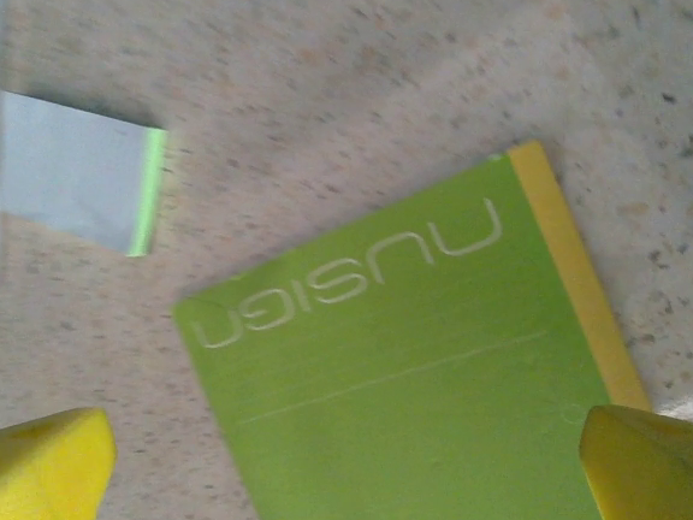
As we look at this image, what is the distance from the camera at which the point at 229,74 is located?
0.169 m

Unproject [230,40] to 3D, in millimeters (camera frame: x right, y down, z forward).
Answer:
(-42, -79, 167)

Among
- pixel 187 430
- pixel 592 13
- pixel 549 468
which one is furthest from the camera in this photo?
pixel 187 430

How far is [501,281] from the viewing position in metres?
0.147

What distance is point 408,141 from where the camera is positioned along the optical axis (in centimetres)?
15.3

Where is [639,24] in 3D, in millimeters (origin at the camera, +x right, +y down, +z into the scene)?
(79, -64, 127)

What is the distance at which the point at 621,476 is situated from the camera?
0.270 feet

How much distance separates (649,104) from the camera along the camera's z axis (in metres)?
0.130

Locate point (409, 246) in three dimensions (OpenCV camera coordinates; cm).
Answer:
(2.1, -0.5, 15.5)

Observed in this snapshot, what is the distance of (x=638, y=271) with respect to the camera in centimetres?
13.7

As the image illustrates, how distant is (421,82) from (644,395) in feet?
0.380

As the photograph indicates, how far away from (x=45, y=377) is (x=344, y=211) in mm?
179

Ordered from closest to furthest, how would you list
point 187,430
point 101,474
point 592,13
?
point 101,474
point 592,13
point 187,430

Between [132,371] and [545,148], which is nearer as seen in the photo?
[545,148]

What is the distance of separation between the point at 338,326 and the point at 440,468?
0.199 ft

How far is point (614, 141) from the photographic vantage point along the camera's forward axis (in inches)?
5.26

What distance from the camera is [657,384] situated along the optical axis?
0.140 meters

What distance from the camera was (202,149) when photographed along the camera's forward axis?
178 millimetres

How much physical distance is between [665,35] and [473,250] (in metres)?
0.077

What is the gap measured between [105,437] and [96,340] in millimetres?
139

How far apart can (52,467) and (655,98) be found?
0.163 m

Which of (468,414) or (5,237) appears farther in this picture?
(5,237)

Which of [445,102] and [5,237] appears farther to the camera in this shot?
[5,237]
